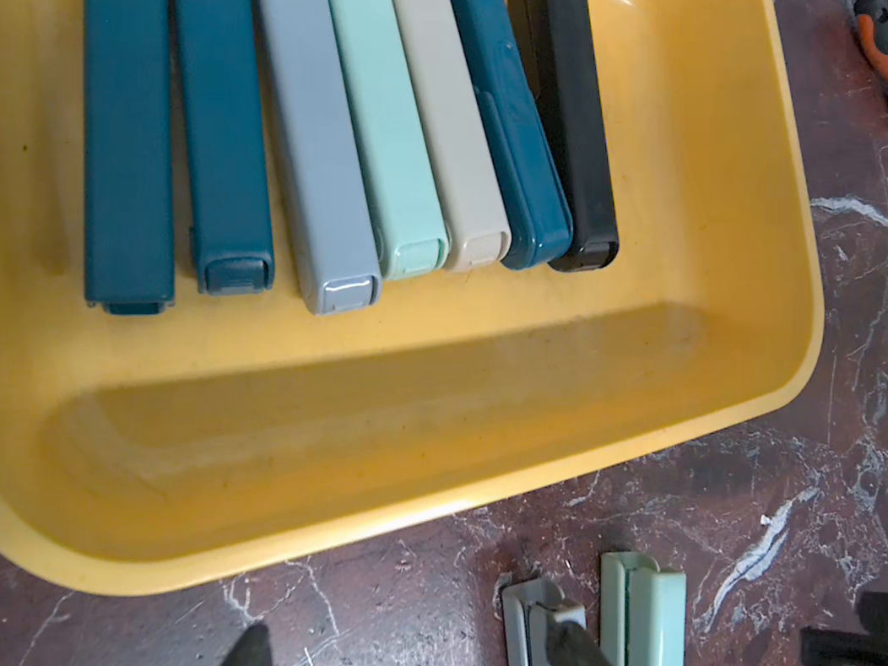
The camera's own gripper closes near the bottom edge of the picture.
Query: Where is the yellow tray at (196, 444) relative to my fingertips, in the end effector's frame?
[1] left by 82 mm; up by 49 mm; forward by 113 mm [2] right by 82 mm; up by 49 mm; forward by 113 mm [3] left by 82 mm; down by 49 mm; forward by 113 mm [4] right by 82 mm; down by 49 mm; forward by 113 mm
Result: [3] left by 82 mm; down by 49 mm; forward by 113 mm
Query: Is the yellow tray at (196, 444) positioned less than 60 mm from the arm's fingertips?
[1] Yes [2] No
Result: [2] No
